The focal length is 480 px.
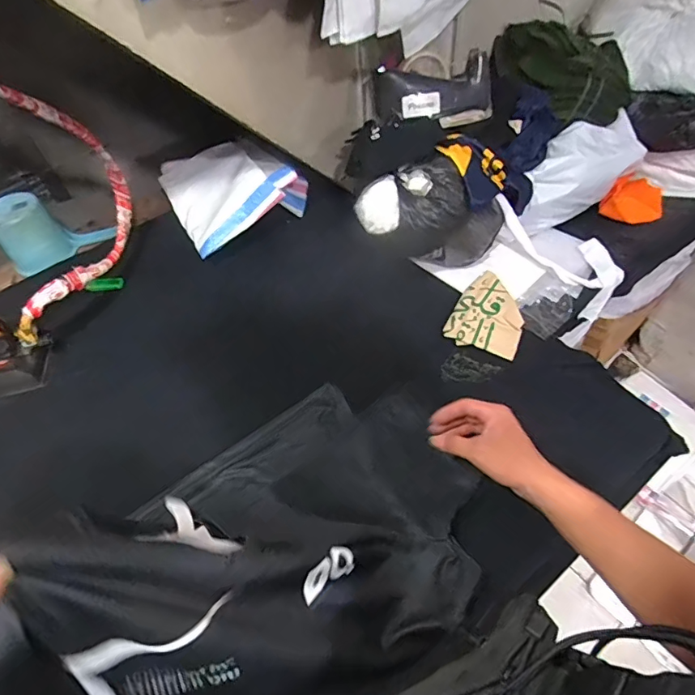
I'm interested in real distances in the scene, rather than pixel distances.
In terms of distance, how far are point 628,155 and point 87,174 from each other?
1.39 metres

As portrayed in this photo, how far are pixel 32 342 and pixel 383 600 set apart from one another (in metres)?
0.71

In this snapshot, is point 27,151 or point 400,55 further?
point 27,151

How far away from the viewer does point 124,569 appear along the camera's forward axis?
1.085 ft

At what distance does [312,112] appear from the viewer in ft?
2.85

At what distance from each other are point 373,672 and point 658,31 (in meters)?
1.18

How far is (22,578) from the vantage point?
0.28m

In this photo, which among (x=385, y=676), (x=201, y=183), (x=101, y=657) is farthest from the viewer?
(x=201, y=183)

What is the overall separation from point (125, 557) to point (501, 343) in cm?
64.1

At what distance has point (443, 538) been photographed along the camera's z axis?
1.993 ft

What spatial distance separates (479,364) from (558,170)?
0.42 m

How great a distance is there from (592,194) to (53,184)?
4.599ft

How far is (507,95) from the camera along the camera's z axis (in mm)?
864

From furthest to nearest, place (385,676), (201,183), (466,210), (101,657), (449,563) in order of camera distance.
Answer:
(201,183), (466,210), (449,563), (385,676), (101,657)

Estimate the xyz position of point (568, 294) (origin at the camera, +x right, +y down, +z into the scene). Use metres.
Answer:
(0.407, -0.098, 0.892)

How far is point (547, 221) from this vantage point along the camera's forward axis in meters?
0.97

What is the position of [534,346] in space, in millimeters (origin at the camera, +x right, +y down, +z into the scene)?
(307, -2, 795)

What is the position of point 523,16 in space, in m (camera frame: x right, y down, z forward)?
(0.363, -0.682, 0.998)

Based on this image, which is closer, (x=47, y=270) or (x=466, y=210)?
(x=466, y=210)

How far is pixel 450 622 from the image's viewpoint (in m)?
0.55

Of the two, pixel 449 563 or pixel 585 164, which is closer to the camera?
pixel 449 563

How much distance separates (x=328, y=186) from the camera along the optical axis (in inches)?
38.84

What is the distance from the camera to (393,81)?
0.80 metres
